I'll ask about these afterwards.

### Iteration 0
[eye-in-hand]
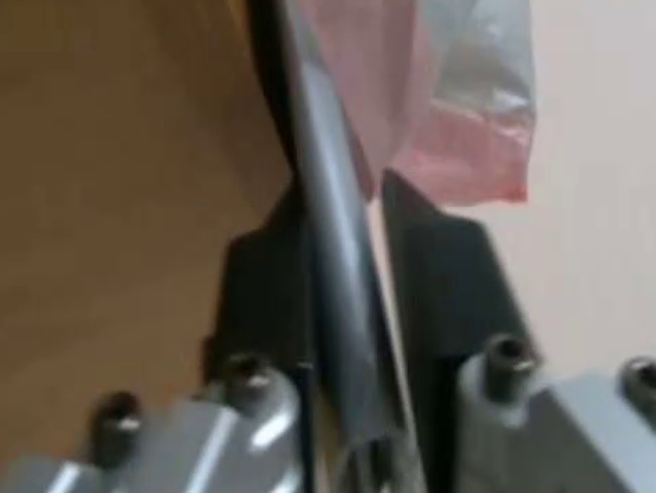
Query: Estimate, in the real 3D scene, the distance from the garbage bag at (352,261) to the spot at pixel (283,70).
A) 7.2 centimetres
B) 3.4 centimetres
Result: B)
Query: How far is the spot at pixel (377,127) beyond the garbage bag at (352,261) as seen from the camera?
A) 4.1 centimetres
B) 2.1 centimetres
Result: B)

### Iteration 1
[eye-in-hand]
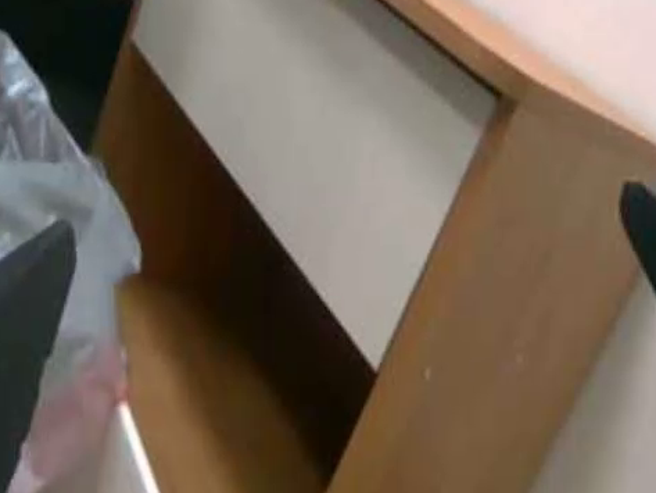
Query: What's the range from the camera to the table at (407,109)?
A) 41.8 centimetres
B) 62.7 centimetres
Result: A)
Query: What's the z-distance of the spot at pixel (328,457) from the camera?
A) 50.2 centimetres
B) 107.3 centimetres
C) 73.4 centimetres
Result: C)

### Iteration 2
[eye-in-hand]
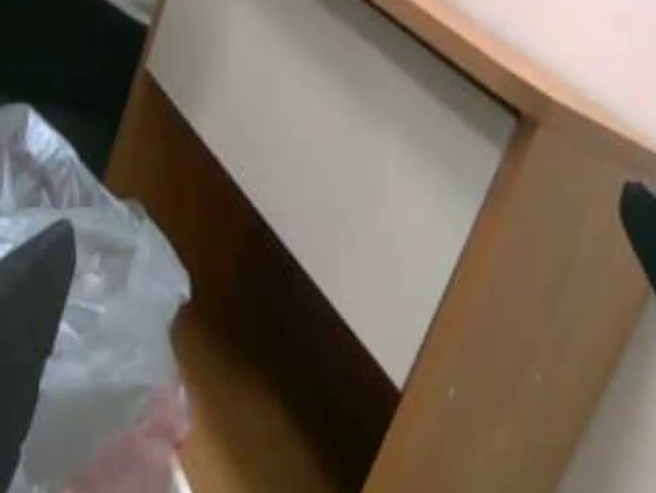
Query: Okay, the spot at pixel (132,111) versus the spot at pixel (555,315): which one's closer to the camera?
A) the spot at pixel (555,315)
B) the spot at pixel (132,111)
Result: A)
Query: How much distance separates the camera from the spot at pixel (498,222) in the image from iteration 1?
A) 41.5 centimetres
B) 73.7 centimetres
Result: A)
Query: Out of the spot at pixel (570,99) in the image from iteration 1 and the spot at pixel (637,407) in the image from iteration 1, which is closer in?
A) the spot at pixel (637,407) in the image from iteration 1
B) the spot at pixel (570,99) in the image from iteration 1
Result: B)

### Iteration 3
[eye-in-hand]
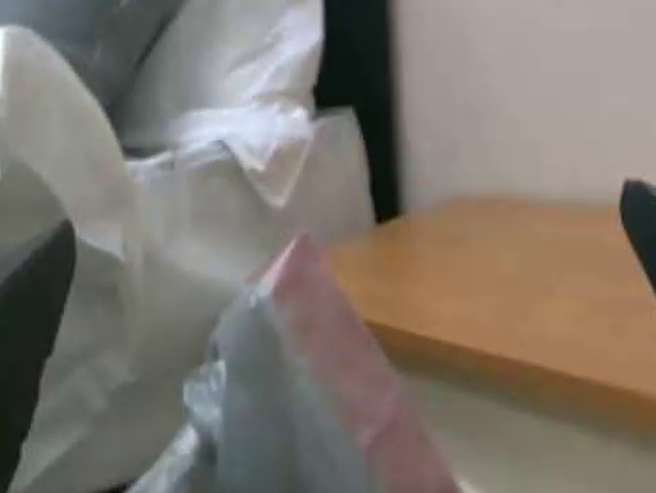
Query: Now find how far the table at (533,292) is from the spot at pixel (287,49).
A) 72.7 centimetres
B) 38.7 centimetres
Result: B)
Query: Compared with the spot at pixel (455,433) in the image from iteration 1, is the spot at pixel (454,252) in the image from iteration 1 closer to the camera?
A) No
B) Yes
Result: B)
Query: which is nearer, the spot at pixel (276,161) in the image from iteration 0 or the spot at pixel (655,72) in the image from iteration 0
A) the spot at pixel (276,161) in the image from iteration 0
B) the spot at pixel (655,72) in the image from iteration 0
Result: A)
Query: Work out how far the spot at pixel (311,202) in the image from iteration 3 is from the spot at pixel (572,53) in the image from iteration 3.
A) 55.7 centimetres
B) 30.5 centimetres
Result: B)
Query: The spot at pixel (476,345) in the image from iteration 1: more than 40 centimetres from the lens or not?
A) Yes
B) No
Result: A)
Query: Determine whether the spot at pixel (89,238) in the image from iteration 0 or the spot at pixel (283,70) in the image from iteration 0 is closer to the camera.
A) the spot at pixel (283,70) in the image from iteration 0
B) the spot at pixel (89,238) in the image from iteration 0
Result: A)
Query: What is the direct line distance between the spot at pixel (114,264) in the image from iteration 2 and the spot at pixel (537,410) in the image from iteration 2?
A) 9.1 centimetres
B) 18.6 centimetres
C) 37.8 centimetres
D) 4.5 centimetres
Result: C)
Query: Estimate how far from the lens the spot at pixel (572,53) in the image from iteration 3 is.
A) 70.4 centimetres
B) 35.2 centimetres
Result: A)
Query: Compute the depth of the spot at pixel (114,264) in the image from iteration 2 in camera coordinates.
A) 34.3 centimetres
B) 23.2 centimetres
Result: A)
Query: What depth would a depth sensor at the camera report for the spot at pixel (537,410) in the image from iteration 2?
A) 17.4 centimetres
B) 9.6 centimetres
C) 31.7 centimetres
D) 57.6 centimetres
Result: D)
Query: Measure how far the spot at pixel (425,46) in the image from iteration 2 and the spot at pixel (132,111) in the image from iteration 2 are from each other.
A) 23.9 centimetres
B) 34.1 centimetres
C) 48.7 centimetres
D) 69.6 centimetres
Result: B)
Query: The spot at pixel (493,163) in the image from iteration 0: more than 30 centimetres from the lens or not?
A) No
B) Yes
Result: A)
